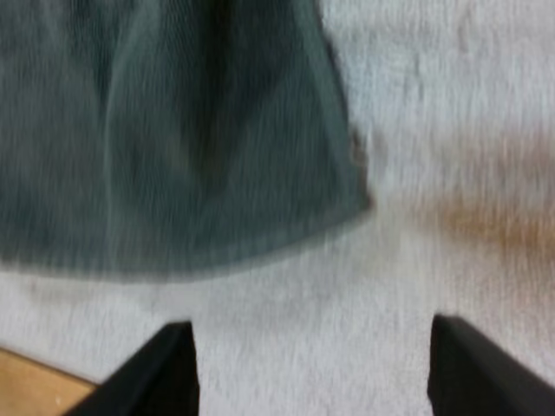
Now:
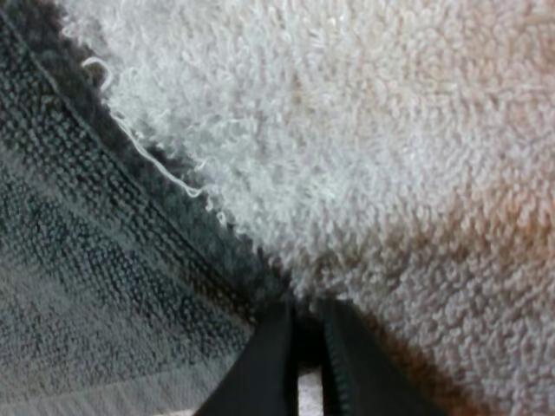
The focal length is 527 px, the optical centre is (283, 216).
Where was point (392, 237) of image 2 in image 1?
out of view
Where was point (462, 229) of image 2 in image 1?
out of view
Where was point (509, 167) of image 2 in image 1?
out of view
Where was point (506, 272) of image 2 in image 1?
out of view
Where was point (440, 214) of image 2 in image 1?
out of view
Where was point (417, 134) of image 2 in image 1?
out of view
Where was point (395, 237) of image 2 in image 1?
out of view
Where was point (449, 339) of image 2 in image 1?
out of view
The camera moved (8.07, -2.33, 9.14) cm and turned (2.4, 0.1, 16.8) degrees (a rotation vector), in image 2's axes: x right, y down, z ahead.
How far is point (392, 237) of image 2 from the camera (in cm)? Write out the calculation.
Match in image 1: out of view, so can't triangulate
Estimated depth ≈ 11.3 cm
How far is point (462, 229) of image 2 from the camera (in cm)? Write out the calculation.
Match in image 1: out of view, so can't triangulate
Estimated depth ≈ 10.9 cm
